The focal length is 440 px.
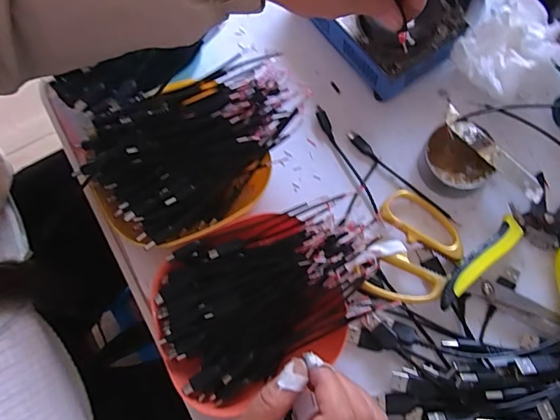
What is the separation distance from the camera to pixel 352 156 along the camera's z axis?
397 mm

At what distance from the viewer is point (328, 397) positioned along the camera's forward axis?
24.3cm

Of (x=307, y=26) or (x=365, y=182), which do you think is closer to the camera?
(x=365, y=182)

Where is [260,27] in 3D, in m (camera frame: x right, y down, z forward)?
(-0.018, -0.182, 0.448)

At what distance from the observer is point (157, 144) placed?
0.36 m

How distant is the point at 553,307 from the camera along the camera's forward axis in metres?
0.33

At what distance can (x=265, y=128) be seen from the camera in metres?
0.37

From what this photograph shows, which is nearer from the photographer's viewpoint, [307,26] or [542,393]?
[542,393]

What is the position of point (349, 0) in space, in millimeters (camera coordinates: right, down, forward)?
(45, -135, 284)

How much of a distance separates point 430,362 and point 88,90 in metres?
0.36

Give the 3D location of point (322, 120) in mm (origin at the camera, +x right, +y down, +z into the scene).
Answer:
(40, -82, 403)

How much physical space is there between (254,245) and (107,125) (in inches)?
6.15

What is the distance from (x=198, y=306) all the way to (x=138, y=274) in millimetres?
81

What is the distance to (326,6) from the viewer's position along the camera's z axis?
11.26 inches

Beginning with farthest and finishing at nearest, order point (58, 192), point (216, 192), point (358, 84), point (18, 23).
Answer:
point (58, 192), point (358, 84), point (216, 192), point (18, 23)

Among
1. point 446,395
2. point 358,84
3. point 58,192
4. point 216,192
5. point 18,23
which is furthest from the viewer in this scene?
point 58,192

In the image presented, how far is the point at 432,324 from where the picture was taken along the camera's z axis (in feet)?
1.12

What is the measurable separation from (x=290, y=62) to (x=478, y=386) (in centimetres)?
32.8

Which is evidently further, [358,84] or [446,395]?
[358,84]

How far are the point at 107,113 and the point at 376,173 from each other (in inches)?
9.19

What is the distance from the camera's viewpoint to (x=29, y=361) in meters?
0.28

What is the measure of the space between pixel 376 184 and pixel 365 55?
11.5cm

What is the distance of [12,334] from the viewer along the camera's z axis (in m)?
0.28
